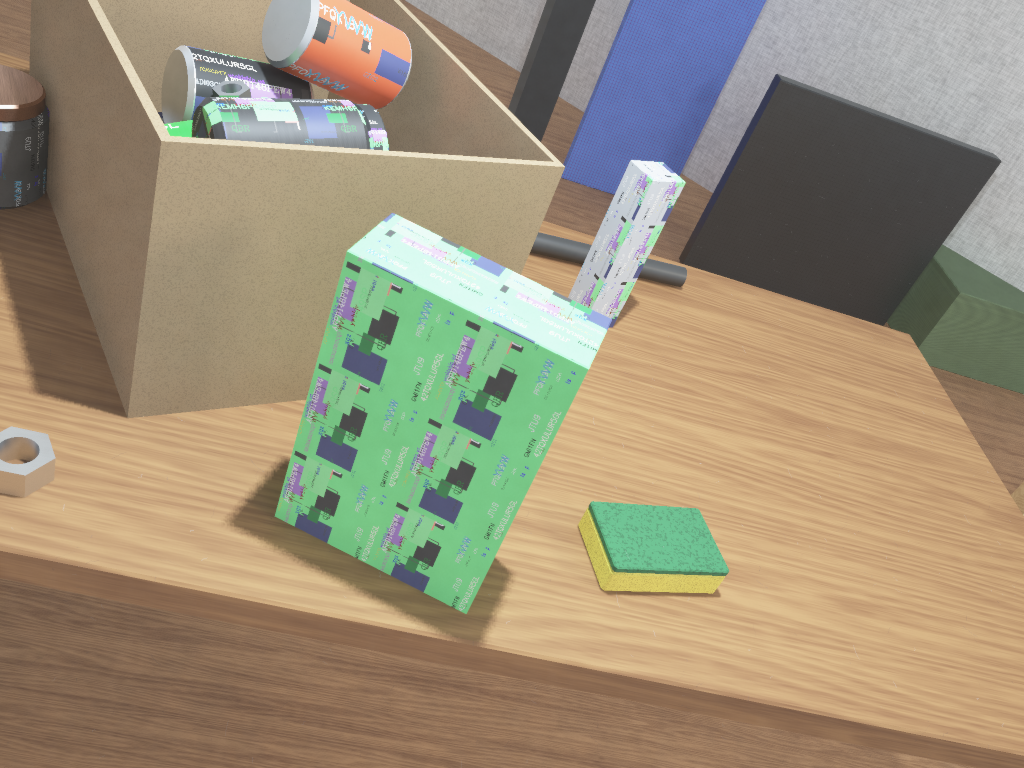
camera to the nut near x=30, y=471 distance pls
Reply in plain English. -> Looking through the camera, the nut near x=30, y=471 is about 22 inches away.
From the camera, how far is the box near x=626, y=237? Reply in plain English. -> From the lens, the box near x=626, y=237 is about 35 inches away.
As seen in the photo, which lies farther from the camera: the can near x=338, y=49 or the spot at x=644, y=280? Reply in plain English. -> Depth comparison of the can near x=338, y=49 and the spot at x=644, y=280: the farther is the spot at x=644, y=280.
which one closer to camera, the spot at x=1021, y=286 or the sponge near x=651, y=548? Reply in plain English. -> Between the spot at x=1021, y=286 and the sponge near x=651, y=548, the lens is nearest to the sponge near x=651, y=548.
Find out if the spot at x=495, y=16 is farther than 71 inches from the camera -> Yes.
